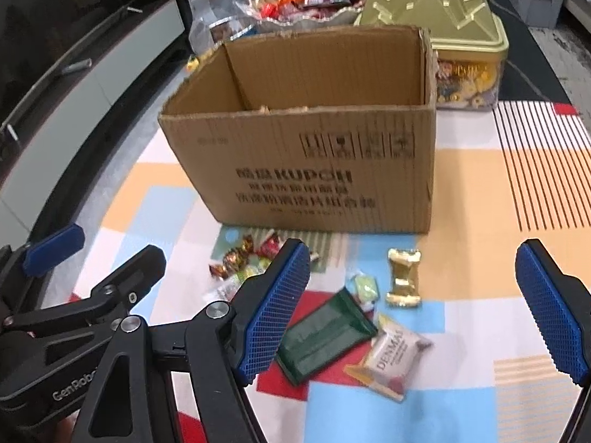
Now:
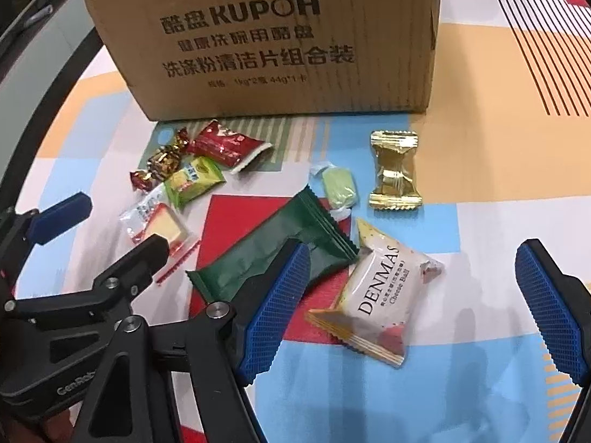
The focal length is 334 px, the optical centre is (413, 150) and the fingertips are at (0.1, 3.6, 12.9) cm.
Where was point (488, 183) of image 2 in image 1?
[468, 287]
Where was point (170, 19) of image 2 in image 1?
[243, 170]
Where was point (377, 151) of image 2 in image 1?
[392, 264]
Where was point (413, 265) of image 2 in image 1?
[411, 341]
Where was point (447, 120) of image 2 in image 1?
[442, 238]
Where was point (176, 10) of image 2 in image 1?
[248, 166]
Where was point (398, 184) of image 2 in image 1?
[405, 289]
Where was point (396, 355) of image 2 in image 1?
[399, 394]
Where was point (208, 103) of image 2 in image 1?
[267, 219]
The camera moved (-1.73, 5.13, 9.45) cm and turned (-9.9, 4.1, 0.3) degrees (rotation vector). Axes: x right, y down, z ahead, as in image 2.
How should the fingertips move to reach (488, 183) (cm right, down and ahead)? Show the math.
Same point in image 1: (468, 287)
Lens distortion: too large to triangulate
Depth ≈ 20.2 cm
Right of the camera ≈ 4.7 cm
Down from the camera ≈ 2.0 cm
From the fingertips = (right, down, depth) − fingertips = (4.7, 2.0, 20.2) − (0.1, 3.6, 12.9) = (4.6, -1.6, 7.3) cm
Is that point where the fingertips would close? no
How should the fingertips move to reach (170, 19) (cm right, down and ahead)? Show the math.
Same point in image 1: (243, 170)
Lens distortion: too large to triangulate
Depth ≈ 14.4 cm
Right of the camera ≈ -14.1 cm
Down from the camera ≈ -7.6 cm
From the fingertips = (right, down, depth) − fingertips = (-14.1, -7.6, 14.4) − (0.1, 3.6, 12.9) = (-14.2, -11.2, 1.5) cm
Is that point where the fingertips would close? no
